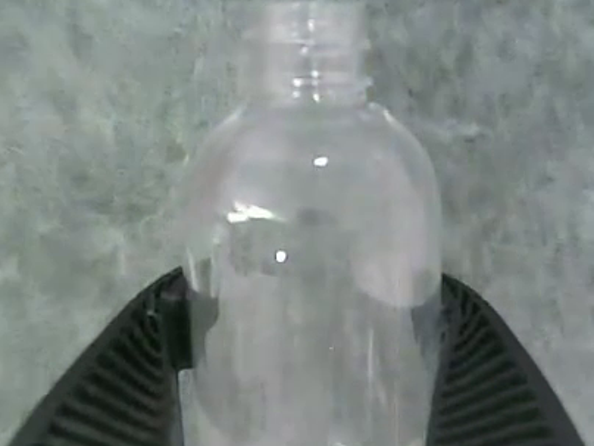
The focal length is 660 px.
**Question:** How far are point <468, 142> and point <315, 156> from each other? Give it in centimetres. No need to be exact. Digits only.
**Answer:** 5

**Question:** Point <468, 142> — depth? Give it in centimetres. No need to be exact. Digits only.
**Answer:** 18

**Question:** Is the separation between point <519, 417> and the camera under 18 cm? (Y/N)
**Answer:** Y

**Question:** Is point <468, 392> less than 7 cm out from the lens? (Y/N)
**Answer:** N

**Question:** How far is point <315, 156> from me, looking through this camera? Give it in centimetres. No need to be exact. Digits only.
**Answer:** 16

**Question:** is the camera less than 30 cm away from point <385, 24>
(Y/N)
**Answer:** Y

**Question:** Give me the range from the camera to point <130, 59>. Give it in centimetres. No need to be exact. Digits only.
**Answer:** 17

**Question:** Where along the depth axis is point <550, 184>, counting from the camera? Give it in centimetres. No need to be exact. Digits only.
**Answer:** 18

